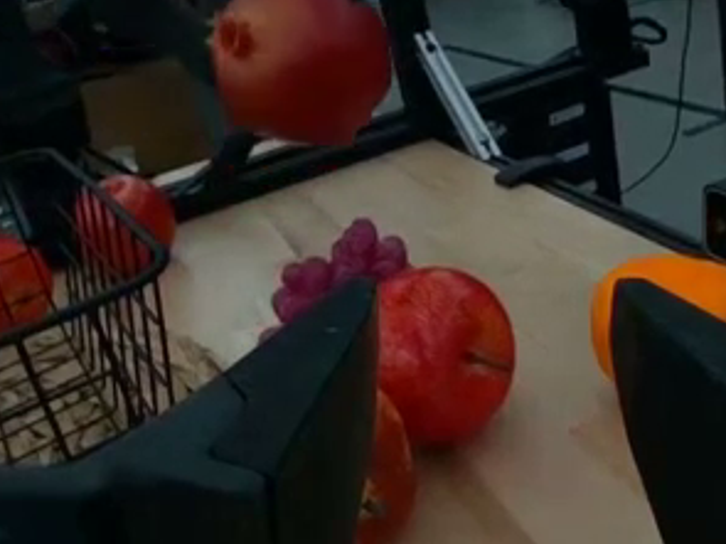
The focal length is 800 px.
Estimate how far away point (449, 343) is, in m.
0.358
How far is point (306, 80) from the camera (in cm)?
36.5
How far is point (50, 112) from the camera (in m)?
0.661
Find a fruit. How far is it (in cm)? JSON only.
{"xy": [449, 350], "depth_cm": 35.7}
